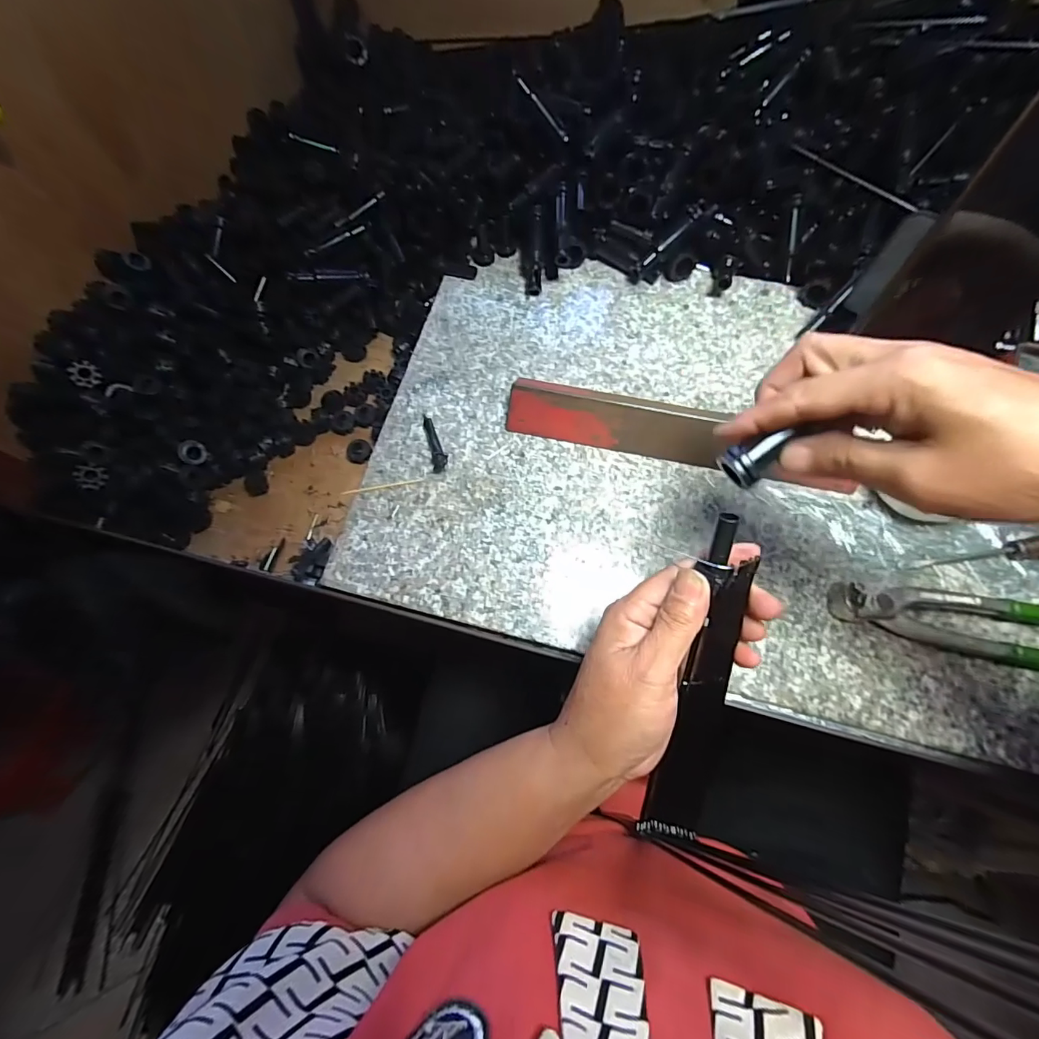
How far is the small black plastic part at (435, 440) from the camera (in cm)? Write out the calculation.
Opposite edges: (428, 416), (441, 473)
Actual span: about 4.5 cm
Apparent span = sqrt((441 - 428)^2 + (473 - 416)^2) = 58 px
Focal length: about 470 px
Depth = focal length * actual span / apparent span = 470 * 4.5 / 58 = 36.5 cm
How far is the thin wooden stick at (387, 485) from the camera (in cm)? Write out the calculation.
Opposite edges: (341, 493), (424, 480)
Actual span: about 6.3 cm
Apparent span = sqrt((424 - 341)^2 + (493 - 480)^2) = 84 px
Depth = focal length * actual span / apparent span = 470 * 6.3 / 84 = 35.2 cm
